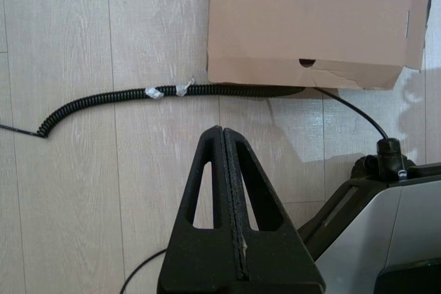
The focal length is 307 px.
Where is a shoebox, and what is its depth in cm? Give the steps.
Pixel: (308, 24)
Opposite edges: (208, 33), (425, 33)
Apparent span = 425 - 208 = 217 px
Real span ≈ 35.1 cm
Distance from the camera = focal length · real span / apparent span = 307 · 35.1 / 217 = 49.7 cm
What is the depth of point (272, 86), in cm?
56.3
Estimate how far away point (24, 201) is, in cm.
62.0
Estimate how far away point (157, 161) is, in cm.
61.2
